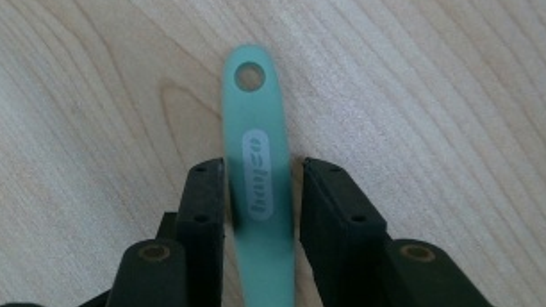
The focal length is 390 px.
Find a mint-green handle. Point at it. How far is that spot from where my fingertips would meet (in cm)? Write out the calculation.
Where the fingertips would meet: at (261, 188), depth ≈ 11.2 cm
Mint-green handle: at (256, 150), depth ≈ 9.0 cm
Forward = object depth - fingertip depth = 9.0 - 11.2 = -2.2 cm
Right of the fingertips ≈ -0.3 cm
Down from the fingertips ≈ -1.0 cm
Total distance = √(forward² + right² + down²) = √((-2.2)² + (-0.3)² + (-1.0)²) = 2.4 cm
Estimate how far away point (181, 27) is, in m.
0.108
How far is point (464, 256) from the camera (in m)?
0.112
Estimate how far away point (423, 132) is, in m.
0.108
